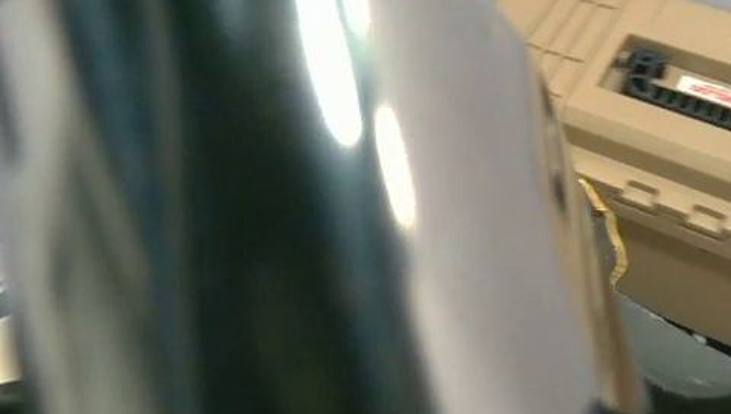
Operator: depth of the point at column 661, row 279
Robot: 53.5 cm
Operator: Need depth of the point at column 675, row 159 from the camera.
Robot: 43.7 cm
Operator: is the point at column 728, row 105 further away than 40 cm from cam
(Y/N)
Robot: Y
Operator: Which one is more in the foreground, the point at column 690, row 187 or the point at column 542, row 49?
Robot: The point at column 690, row 187
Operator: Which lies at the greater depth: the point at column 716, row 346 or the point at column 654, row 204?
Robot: The point at column 716, row 346
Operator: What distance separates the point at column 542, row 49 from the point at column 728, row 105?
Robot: 15.3 cm
